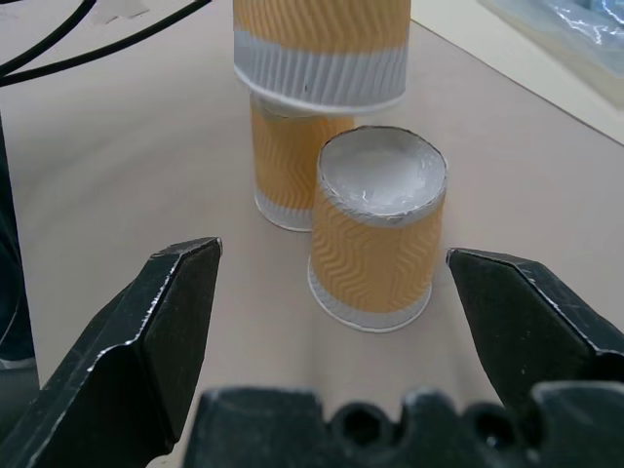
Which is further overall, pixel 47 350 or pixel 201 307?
pixel 47 350

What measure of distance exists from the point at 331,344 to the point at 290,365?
0.023m

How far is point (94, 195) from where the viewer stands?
0.269 m

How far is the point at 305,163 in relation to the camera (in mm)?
201

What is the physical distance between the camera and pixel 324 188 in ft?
0.499

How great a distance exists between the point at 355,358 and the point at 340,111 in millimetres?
120

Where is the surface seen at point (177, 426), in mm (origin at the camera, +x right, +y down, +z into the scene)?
(-23, 35, 68)

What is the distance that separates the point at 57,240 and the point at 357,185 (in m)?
0.208

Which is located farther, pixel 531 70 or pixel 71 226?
pixel 531 70

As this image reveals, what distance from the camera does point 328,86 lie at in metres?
0.131

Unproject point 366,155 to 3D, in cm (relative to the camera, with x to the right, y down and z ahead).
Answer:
(2.4, -3.2, 15.8)

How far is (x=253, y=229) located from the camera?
9.75 inches

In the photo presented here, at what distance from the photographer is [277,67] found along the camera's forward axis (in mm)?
134

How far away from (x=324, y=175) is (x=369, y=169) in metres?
0.018

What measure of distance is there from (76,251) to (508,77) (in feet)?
1.275

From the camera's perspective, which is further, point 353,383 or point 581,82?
point 581,82

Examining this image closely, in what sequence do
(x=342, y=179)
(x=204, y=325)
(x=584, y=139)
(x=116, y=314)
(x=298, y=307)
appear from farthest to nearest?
(x=584, y=139), (x=298, y=307), (x=342, y=179), (x=204, y=325), (x=116, y=314)

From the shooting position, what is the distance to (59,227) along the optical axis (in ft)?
0.831

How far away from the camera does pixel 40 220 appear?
0.257 meters

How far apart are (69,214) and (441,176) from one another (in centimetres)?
24.1

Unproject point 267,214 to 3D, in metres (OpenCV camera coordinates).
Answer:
(-0.025, -0.012, 0.241)

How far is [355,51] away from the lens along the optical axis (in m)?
0.125

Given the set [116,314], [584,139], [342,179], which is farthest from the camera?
[584,139]
